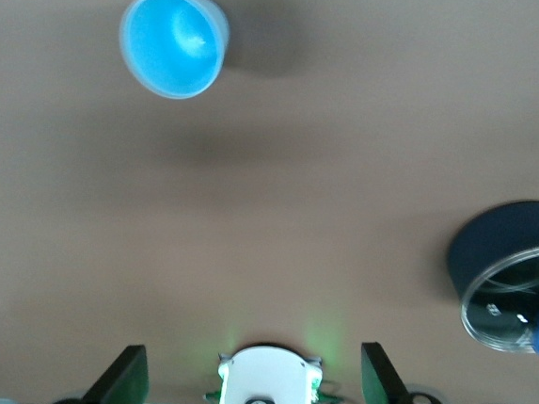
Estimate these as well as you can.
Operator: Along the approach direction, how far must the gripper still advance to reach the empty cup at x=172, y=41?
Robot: about 20.3 centimeters
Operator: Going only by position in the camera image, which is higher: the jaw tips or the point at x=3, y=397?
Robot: the jaw tips
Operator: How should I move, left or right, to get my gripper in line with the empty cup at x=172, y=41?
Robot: left
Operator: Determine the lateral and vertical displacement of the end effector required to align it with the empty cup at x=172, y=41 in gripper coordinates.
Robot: 8.8 centimeters left / 20.1 centimeters up
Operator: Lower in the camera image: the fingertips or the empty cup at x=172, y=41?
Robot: the fingertips
